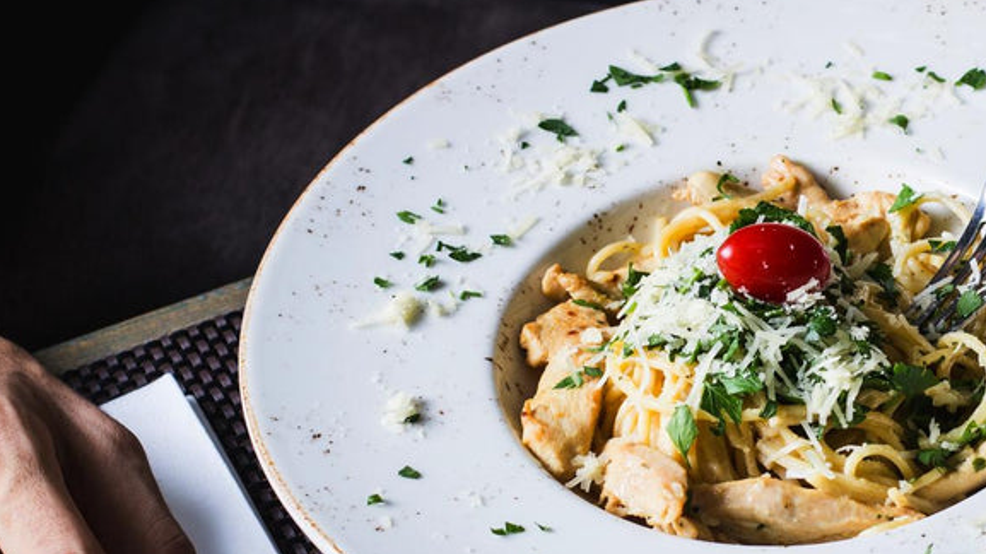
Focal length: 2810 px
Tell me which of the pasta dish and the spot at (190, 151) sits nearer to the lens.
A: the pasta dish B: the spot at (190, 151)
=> A
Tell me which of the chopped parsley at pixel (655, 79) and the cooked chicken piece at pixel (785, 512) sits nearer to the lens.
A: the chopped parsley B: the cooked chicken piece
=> B
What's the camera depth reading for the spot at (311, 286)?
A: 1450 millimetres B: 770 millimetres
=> B
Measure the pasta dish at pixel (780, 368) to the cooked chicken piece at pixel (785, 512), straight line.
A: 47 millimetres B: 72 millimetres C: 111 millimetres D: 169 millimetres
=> A
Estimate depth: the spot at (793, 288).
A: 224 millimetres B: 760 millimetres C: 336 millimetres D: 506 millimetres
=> B
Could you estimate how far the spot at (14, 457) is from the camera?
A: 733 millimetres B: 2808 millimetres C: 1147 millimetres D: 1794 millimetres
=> A
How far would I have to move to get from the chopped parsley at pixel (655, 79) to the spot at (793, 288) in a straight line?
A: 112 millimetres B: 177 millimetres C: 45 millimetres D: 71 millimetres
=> A
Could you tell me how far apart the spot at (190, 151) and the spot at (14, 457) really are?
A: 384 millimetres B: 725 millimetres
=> A
